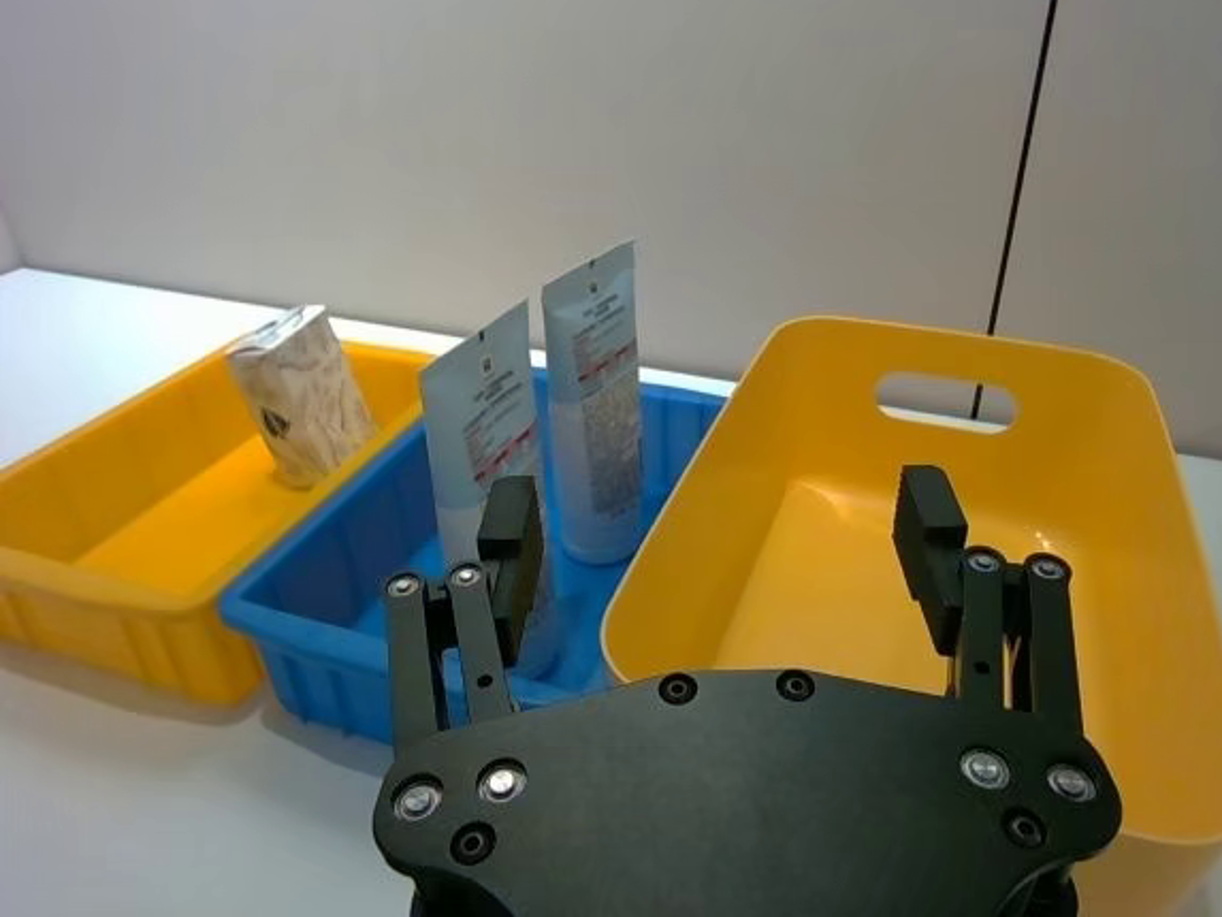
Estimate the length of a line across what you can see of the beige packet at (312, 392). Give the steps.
True span ≈ 6.2 cm
Edges: (255, 419), (353, 373)
Span in the image = √((353 - 255)² + (419 - 373)²) = 108 px
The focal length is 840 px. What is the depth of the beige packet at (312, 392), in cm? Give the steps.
Depth = focal length · true span / span in the image = 840 · 6.2 / 108 = 48.2 cm
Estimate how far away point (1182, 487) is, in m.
0.35
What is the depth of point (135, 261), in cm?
82.7
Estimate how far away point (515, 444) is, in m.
0.35
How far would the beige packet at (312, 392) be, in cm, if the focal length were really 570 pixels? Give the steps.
Depth = focal length · true span / span in the image = 570 · 6.2 / 108 = 32.7 cm
